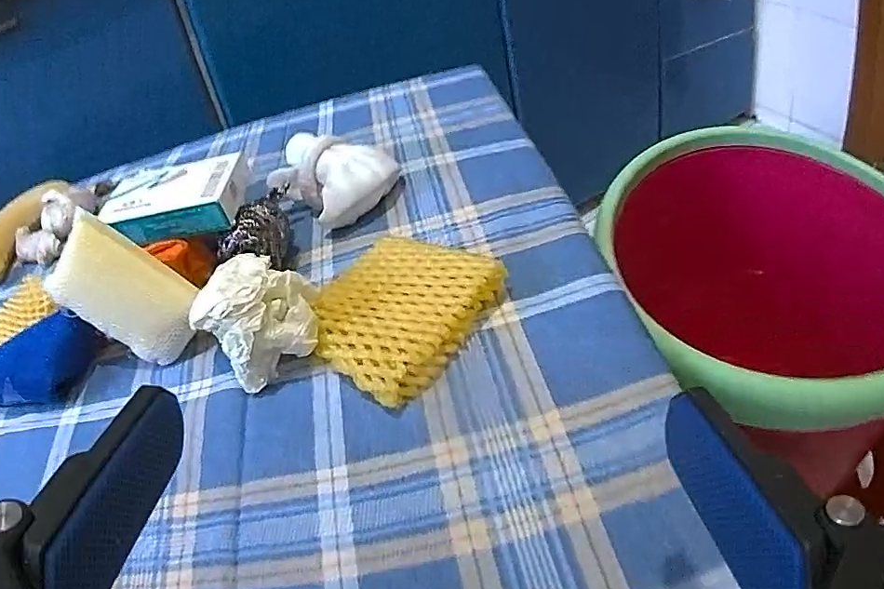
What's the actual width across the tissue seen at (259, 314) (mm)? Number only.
48

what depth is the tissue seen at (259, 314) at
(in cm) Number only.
23.9

